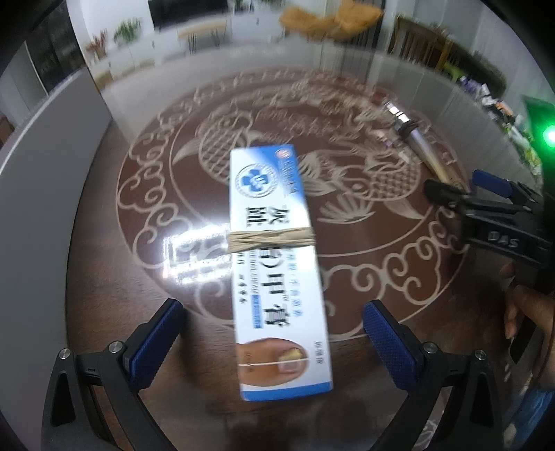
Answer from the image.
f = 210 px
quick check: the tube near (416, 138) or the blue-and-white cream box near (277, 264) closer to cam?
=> the blue-and-white cream box
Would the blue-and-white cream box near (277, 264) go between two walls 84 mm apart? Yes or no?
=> yes
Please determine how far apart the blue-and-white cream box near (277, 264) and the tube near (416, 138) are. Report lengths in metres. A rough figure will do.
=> 0.18 m
